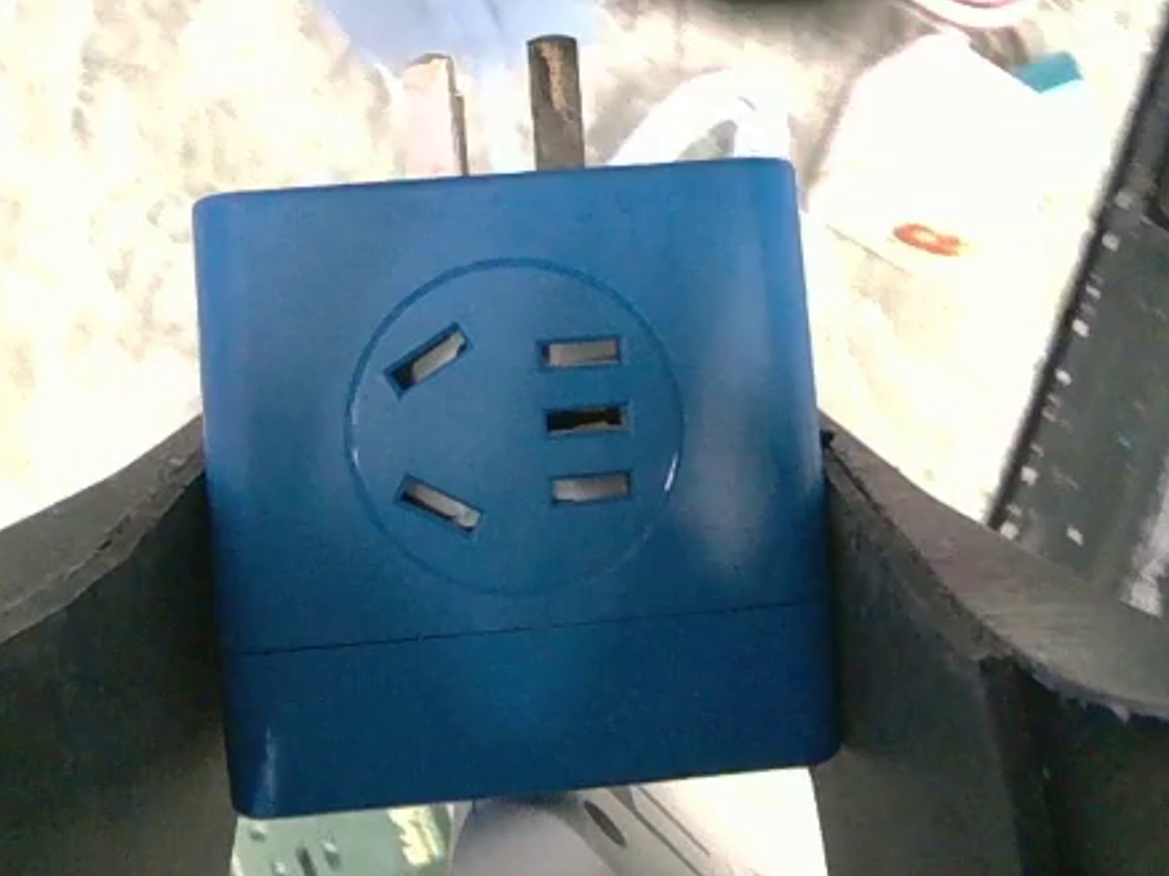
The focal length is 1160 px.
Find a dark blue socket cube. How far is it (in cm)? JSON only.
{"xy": [513, 372], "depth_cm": 10.7}
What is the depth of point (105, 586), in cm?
8.9
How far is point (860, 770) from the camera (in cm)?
10.9
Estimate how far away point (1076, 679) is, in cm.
6.5
